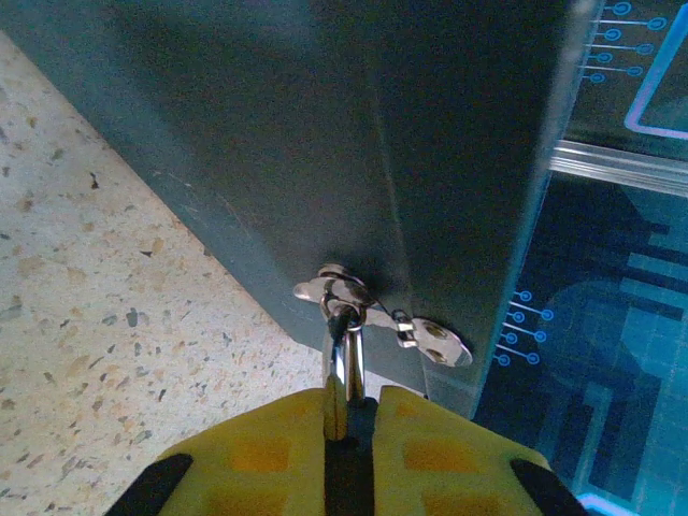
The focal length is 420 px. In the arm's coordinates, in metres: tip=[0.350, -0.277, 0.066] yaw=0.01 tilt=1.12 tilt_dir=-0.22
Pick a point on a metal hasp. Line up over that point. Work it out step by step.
Metal hasp: pixel (430, 339)
Spot straight below the gripper: (172, 328)
Offset right in the image ~ 0.012 m
Offset up in the image ~ 0.019 m, after correcting for the viewing angle (in raw pixels, the point is below the landing spot)
Image right, in the arm's axes = (cos(yaw), sin(yaw)) = (cos(0.01), sin(0.01)) = (1.000, 0.010)
Image up, in the arm's axes = (-sin(yaw), cos(yaw)) = (-0.010, 1.000)
Move = offset right * image right + offset up * image up = 0.012 * (1.000, 0.010) + 0.019 * (-0.010, 1.000) = (0.012, 0.019) m
New position = tip + move = (0.350, -0.277) + (0.012, 0.019) = (0.362, -0.258) m
Length of the move = sqrt(0.012**2 + 0.019**2) = 0.022 m
Lined up already (within 0.02 m)? 0.022 >= 0.02, so no
